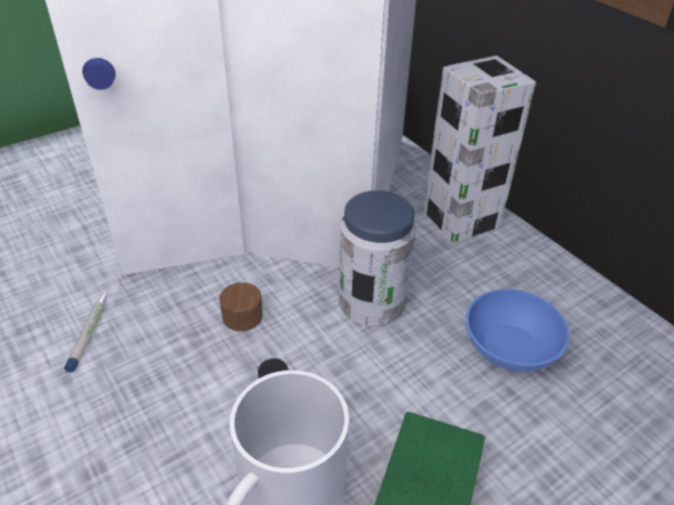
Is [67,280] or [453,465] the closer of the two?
[453,465]

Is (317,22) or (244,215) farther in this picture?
(244,215)

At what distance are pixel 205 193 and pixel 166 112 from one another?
0.347 feet

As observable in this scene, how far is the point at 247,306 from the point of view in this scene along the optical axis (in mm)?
666

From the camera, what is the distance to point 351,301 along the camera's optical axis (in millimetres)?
674

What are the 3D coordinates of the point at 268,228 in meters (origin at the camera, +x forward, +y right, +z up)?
(0.745, -0.080, 0.028)

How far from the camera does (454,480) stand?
1.750 feet

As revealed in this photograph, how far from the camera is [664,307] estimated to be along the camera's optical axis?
995 mm

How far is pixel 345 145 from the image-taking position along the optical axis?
2.130ft

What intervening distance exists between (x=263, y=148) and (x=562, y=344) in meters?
0.367

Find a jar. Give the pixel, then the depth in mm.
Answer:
[375,256], 619 mm

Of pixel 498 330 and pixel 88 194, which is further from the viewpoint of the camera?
pixel 88 194

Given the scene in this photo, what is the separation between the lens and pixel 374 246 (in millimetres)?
614

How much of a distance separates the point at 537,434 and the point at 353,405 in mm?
175

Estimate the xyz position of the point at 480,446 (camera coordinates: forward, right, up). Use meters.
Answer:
(0.557, 0.125, -0.169)

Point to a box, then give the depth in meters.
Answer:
(475, 145), 0.706 meters

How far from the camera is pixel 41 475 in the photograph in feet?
1.830

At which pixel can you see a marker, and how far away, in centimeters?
(86, 334), 66.3 centimeters

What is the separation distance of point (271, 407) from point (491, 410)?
220mm

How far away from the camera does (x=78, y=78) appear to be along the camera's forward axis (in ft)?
1.904

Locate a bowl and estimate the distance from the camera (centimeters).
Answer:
(516, 330), 68.7 centimeters
